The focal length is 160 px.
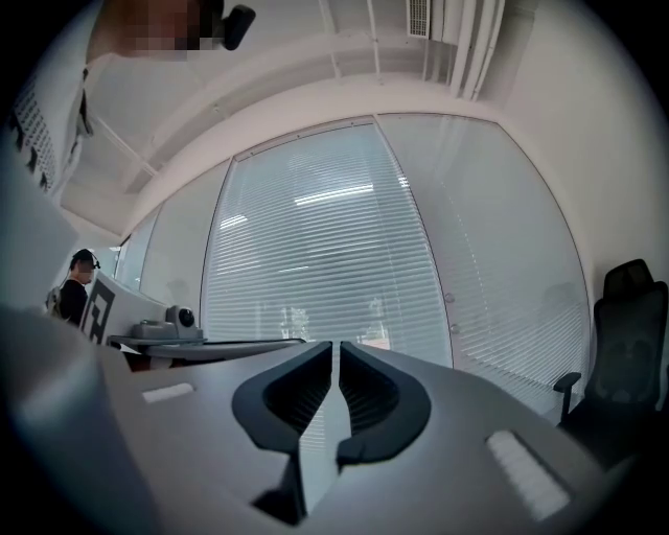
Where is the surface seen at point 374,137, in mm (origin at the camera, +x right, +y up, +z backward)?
(218, 724, -730)

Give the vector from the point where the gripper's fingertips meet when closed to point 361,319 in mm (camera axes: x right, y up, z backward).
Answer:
(92, -126, -406)

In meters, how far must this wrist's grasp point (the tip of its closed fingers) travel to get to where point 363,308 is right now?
0.436

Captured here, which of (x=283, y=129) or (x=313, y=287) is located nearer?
(x=313, y=287)

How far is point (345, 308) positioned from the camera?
530 millimetres

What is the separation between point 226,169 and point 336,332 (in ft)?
4.080

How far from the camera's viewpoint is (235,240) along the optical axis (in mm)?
681

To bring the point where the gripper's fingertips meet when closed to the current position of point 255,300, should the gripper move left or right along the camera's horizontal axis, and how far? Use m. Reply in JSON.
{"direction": "left", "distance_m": 0.313}

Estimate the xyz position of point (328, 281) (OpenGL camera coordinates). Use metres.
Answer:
(-0.026, -0.055, -0.563)

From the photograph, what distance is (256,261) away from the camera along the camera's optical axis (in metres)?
0.630

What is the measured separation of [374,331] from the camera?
49.4 cm

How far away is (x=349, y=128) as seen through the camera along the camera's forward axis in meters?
0.789

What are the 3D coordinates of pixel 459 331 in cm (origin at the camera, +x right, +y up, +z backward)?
(41.9, -22.3, -43.3)

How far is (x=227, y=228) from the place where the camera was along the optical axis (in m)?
0.715

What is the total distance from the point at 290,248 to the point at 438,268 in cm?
56.5

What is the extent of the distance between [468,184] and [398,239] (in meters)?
0.484

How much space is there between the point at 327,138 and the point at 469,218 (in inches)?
34.08

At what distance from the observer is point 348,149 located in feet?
2.396

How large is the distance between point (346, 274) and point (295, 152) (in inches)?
31.02

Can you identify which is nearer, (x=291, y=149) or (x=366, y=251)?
(x=366, y=251)

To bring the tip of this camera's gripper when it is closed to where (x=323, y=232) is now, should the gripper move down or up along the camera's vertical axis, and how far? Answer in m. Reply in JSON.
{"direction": "up", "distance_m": 0.188}

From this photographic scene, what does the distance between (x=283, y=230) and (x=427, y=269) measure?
0.586 metres

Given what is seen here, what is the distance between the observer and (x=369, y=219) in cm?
60.5

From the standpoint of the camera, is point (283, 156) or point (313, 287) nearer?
point (313, 287)

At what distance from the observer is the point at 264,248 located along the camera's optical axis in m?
0.641
